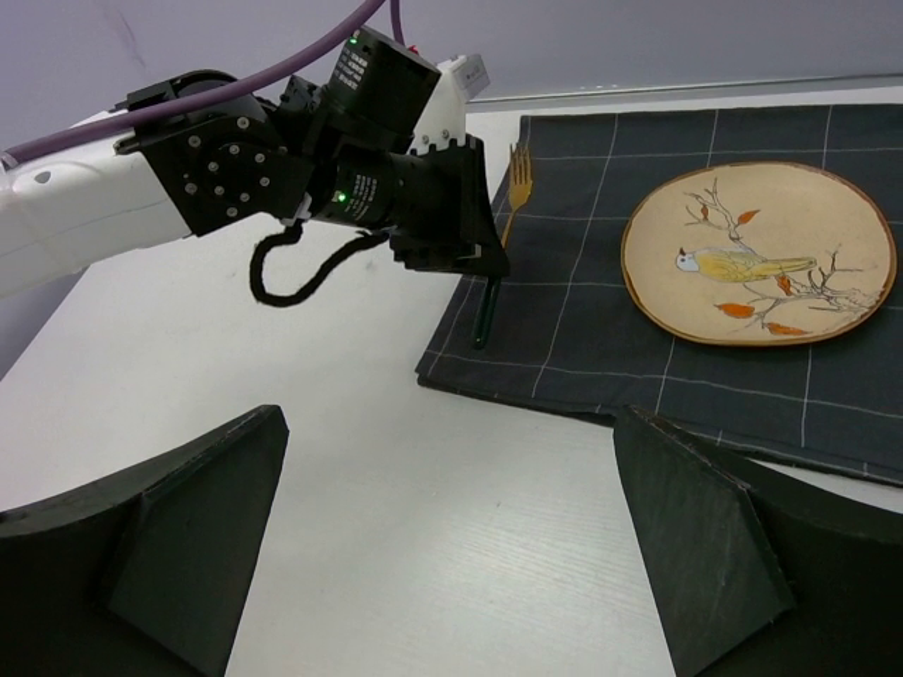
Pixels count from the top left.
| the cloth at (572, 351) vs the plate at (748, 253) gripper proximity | The cloth. |
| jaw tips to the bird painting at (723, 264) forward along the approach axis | 10.6 inches. |
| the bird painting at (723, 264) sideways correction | Right: 9.0 inches. |
